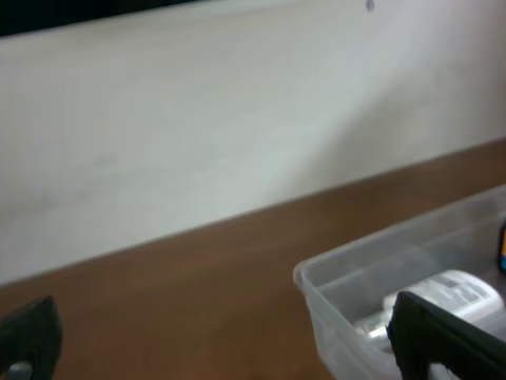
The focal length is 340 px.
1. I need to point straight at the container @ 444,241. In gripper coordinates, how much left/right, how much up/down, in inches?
It's 9.7 inches to the right and 5.9 inches down.
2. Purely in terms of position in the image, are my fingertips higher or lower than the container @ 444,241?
In the image, the fingertips appear lower than the container @ 444,241.
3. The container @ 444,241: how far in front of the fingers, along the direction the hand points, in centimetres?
Still 25.2 centimetres.
